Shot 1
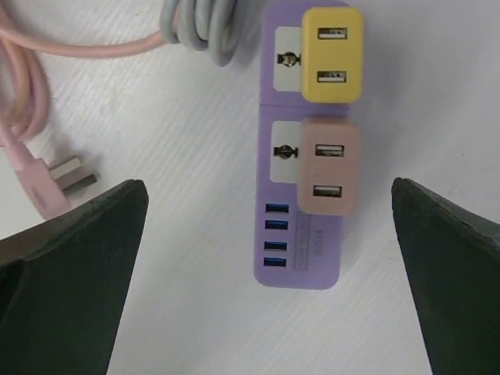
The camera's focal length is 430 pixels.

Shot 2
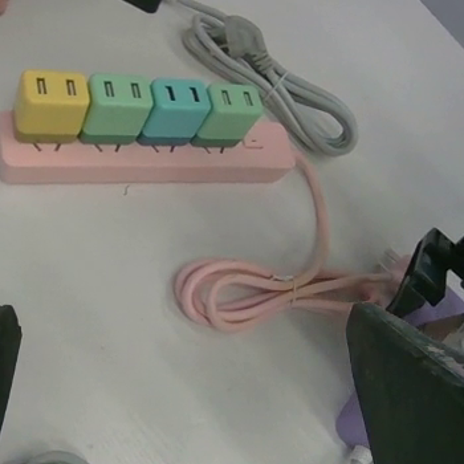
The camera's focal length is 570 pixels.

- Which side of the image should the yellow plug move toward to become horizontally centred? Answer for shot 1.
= left
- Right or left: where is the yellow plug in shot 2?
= left
